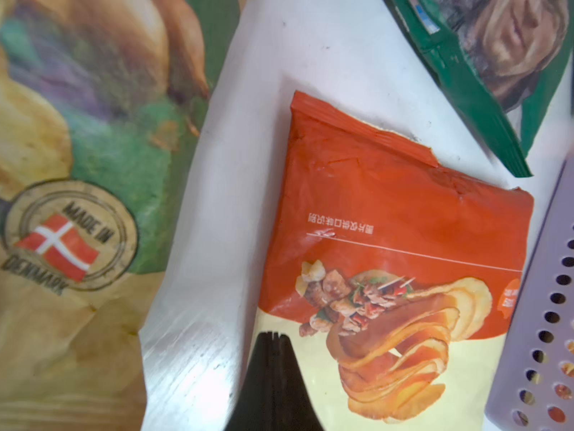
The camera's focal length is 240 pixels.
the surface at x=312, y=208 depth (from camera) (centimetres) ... 10.6
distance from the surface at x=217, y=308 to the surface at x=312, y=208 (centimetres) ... 6.1
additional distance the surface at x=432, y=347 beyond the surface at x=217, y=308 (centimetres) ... 2.9
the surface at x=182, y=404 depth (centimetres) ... 10.7
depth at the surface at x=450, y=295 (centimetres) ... 13.6
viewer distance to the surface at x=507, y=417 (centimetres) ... 19.0
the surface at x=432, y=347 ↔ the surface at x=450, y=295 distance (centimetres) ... 2.9
